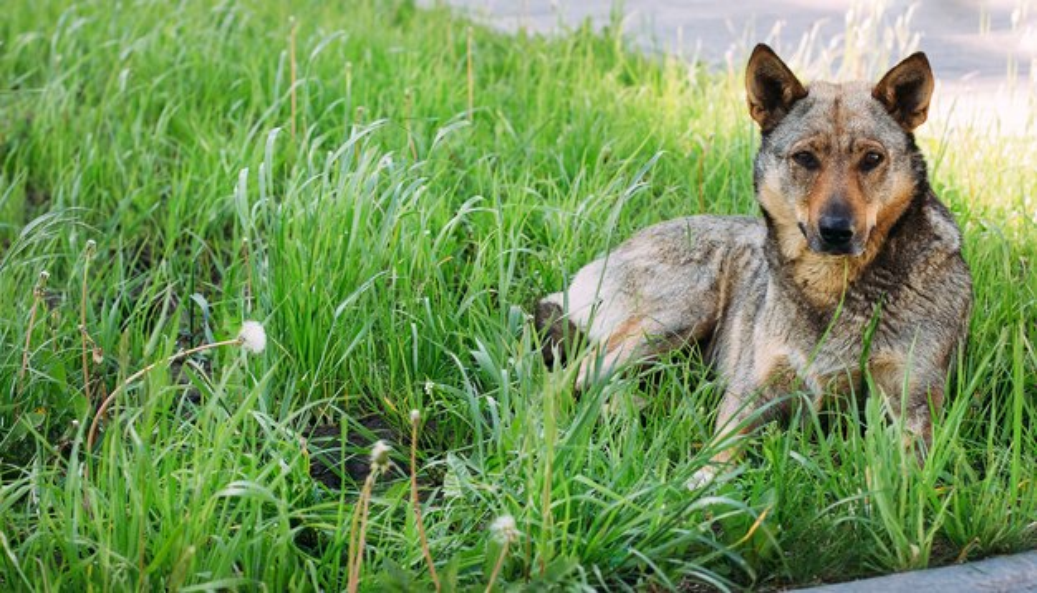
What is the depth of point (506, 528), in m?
2.754
